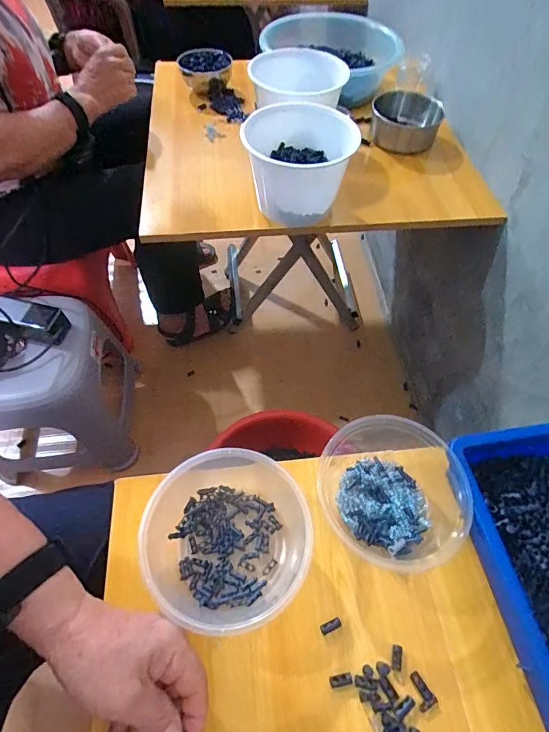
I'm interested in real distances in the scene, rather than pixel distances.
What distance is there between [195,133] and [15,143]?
1.069 feet

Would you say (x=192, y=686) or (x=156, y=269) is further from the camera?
(x=156, y=269)

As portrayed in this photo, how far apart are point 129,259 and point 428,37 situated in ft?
3.43

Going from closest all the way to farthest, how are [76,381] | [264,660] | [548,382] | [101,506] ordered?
[264,660] < [101,506] < [548,382] < [76,381]

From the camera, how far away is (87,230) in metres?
0.89

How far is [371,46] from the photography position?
0.93 meters

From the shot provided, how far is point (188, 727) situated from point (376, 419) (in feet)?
0.95

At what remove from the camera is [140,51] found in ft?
5.84

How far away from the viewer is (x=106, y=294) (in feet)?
3.36

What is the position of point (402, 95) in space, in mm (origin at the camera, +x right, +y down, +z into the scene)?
(243, -514, 769)

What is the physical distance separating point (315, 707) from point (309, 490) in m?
0.17

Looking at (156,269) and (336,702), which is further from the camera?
(156,269)

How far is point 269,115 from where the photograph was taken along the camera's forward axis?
2.000 ft

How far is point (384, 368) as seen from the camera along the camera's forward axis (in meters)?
1.11

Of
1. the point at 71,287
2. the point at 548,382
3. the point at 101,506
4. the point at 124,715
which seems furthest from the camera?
the point at 71,287

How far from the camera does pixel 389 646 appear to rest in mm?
347

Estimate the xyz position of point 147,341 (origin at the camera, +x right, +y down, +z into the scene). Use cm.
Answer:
(-36.4, -7.1, 116.3)

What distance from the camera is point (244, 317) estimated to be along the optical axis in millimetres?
1166

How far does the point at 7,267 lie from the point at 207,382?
51.9cm

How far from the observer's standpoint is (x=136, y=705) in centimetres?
27.7

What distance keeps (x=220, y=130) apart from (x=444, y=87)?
501 millimetres

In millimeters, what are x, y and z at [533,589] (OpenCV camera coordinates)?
(232, 199, 361)

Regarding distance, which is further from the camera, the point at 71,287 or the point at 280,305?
the point at 280,305
